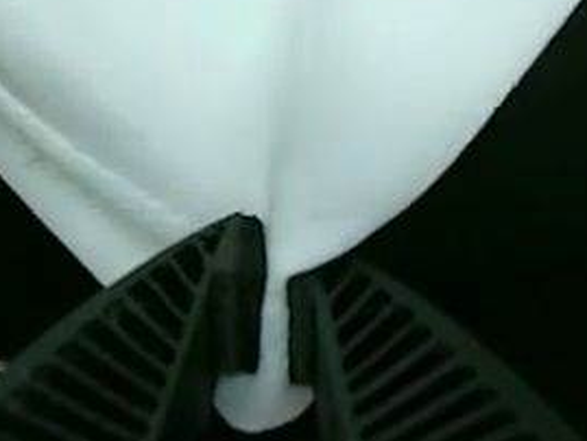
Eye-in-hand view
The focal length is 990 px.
The actual distance between the point at x=426, y=225 and the point at x=177, y=173 is close to 2.3 inches.
The vector from the point at x=201, y=282 to the point at x=537, y=195 has a length of 3.2 inches.
Along the camera's viewing axis, the point at x=426, y=225 is 7.3 inches out.
The straight-line distance between the point at x=393, y=70 and the point at x=265, y=311 is 1.5 inches.
